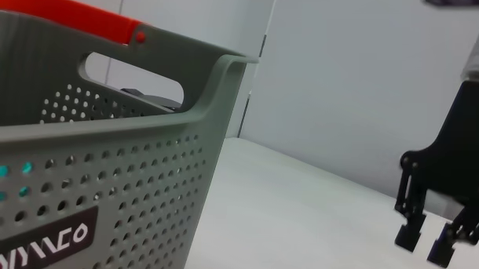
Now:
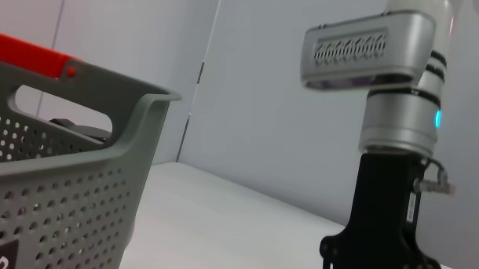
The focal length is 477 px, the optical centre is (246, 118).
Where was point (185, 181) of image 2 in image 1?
[248, 157]
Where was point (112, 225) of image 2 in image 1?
[188, 195]
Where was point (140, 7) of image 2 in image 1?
out of view
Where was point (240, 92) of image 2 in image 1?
[304, 65]
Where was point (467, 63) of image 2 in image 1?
out of view
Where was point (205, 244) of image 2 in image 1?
[273, 220]
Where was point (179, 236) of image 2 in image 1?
[246, 211]
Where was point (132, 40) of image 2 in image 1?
[196, 10]
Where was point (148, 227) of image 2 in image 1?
[214, 201]
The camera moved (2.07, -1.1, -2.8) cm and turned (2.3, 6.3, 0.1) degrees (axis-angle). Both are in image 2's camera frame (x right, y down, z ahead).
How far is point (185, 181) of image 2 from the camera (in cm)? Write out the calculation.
Same point in image 1: (248, 157)
Lens distortion: small
Without the rotation = (248, 157) rotated by (-2.3, -6.3, -0.1) degrees = (195, 177)
Disparity in x = 195 - 185 = 10 px
Pixels from centre = 195 - 246 = -51 px
Depth = (focal length · move right - pixels from centre · move ahead) / disparity = (477 · 2.07 - (-51) · (-2.8)) / 10 = (987.39 - 142.8) / 10 = 844.59 / 10 = 84.5 cm
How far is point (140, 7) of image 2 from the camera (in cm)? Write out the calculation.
Same point in image 1: out of view, so can't triangulate
Estimated depth ≈ 71.2 cm
